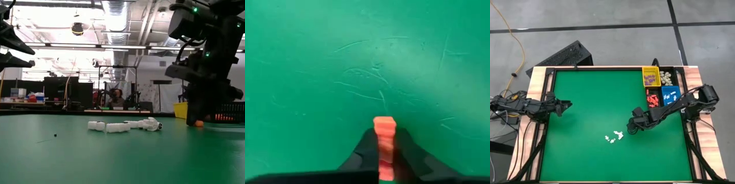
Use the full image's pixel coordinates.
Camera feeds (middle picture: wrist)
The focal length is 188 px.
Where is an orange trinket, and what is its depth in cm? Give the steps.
Pixel: (384, 139)
Endpoints: (384, 116), (384, 180)
Apparent size = 180 - 116 = 64 px
Physical size ≈ 3.3 cm
Distance = focal length · physical size / apparent size = 188 · 3.3 / 64 = 9.7 cm
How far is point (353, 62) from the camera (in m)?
0.103
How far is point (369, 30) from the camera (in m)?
0.102
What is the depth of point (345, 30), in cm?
10.4
